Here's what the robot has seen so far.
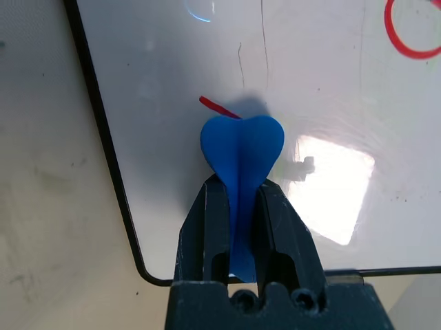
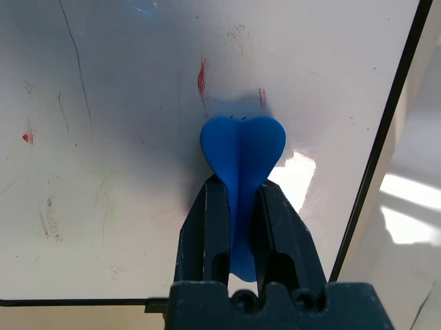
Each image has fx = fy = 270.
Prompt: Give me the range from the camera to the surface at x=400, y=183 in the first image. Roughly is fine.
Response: 6 inches

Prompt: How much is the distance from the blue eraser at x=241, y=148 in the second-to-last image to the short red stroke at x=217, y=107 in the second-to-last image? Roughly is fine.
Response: 1 inch

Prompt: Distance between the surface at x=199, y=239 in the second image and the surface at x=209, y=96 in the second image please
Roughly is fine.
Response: 3 inches

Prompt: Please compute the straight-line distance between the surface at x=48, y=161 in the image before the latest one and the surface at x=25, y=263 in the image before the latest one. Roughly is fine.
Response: 2 inches

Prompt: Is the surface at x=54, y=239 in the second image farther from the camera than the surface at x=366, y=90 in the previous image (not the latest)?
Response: yes

